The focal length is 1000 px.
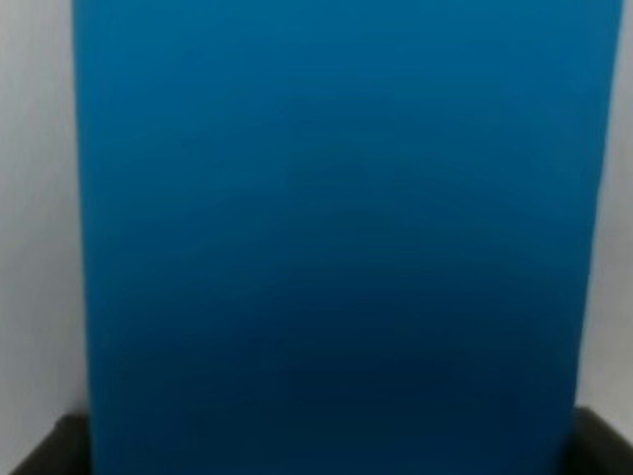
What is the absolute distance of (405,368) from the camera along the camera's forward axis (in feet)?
0.334

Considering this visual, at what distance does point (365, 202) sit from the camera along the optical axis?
96mm

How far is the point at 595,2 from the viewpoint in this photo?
9.3 cm

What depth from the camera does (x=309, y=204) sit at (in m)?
0.096

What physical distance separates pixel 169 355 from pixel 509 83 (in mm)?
42

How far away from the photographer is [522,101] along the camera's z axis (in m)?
0.095

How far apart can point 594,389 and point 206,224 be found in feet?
0.199

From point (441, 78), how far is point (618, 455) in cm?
4.2

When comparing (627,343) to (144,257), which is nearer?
(144,257)

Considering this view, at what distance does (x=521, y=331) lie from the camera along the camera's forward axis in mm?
102

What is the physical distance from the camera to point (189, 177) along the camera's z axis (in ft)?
0.308

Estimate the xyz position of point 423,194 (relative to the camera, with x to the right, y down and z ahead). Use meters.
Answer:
(0.010, -0.004, 0.097)

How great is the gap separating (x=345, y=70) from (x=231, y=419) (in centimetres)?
3.6

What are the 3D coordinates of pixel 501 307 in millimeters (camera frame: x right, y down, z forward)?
(18, 7, 101)

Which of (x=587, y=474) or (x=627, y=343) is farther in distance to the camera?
(x=627, y=343)

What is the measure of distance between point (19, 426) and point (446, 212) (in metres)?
0.059

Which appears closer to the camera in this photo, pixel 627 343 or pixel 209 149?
pixel 209 149

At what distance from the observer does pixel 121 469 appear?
10.2cm

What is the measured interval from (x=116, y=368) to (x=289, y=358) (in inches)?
0.66

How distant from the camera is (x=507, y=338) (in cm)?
10.2

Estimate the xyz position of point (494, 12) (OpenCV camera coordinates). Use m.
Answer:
(0.016, -0.021, 0.092)
